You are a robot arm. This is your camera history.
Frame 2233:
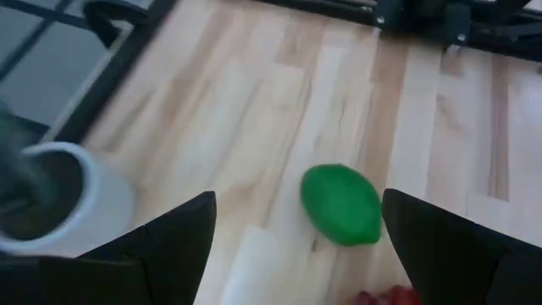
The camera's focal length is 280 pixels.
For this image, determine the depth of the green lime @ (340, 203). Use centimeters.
That's 23.9 centimetres.
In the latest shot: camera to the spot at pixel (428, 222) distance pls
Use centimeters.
Roughly 7.8 centimetres.
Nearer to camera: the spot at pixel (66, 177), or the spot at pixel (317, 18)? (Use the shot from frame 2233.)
The nearer one is the spot at pixel (66, 177).
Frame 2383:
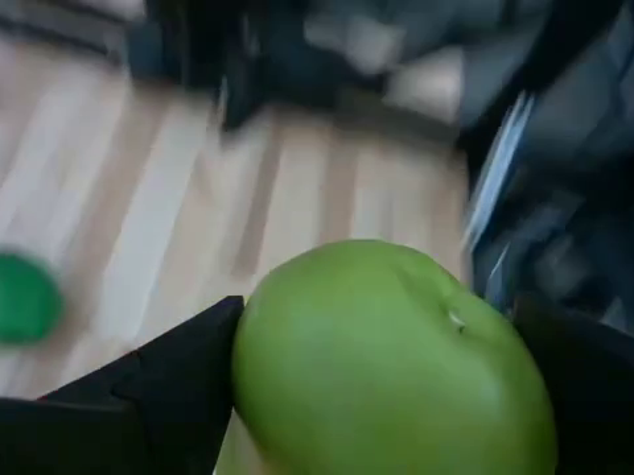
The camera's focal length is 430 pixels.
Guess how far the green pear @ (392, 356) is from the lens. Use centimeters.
It's 7.4 centimetres away.
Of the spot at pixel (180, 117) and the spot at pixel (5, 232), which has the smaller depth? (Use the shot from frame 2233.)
The spot at pixel (5, 232), I think.
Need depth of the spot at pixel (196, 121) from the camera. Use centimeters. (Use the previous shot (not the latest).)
Estimated at 34.3 centimetres.
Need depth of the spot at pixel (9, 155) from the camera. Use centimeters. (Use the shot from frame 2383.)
Maybe 41.4 centimetres.
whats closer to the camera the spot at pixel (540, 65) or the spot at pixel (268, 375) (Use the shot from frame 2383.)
I'd say the spot at pixel (268, 375).
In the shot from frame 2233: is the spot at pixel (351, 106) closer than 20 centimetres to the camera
No
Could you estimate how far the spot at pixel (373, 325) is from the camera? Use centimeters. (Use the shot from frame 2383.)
7.7 centimetres or so.
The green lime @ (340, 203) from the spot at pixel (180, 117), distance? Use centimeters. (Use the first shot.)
The distance is about 22.4 centimetres.
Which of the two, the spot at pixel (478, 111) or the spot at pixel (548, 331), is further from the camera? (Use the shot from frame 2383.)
Farther: the spot at pixel (478, 111)
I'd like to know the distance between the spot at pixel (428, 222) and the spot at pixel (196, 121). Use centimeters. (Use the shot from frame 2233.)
Somewhere around 30.6 centimetres.
